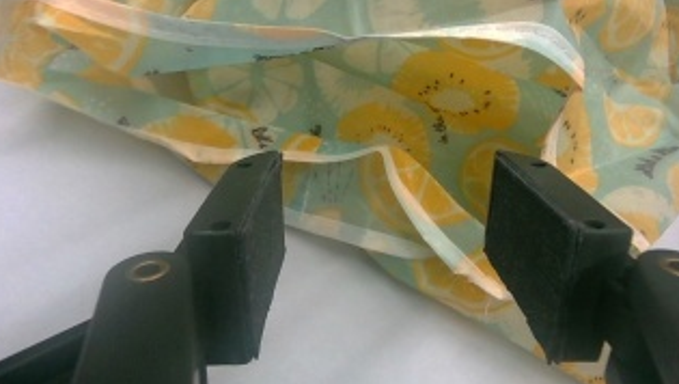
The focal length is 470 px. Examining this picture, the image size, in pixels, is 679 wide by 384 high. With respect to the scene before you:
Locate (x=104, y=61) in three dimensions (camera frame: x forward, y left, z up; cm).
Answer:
(16.5, 8.1, 4.5)

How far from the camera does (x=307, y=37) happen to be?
5.79 inches

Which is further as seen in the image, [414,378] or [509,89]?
[414,378]

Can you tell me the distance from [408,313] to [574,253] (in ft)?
0.404

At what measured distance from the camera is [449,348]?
18.9cm

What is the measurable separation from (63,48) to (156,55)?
47mm

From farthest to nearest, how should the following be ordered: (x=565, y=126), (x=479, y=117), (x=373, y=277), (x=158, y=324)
(x=373, y=277), (x=479, y=117), (x=565, y=126), (x=158, y=324)

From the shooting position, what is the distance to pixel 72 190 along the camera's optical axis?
0.183m

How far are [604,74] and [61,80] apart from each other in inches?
8.15

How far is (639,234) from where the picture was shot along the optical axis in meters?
0.125

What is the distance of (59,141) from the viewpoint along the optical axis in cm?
19.4

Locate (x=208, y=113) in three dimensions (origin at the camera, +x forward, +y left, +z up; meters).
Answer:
(0.191, 0.053, 0.032)

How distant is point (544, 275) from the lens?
8.6 cm

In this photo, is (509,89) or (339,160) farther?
(339,160)

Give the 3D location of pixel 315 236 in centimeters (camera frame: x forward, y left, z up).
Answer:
(20.2, 1.0, -1.9)

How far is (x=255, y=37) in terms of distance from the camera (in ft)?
0.495

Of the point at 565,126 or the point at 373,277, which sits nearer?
the point at 565,126

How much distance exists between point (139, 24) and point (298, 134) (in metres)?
0.067

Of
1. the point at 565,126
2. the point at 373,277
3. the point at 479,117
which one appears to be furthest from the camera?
the point at 373,277

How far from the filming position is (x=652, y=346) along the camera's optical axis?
0.203 ft

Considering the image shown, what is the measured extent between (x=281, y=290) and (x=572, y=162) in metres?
0.115

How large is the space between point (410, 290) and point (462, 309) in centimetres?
2.7

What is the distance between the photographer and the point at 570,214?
80 millimetres
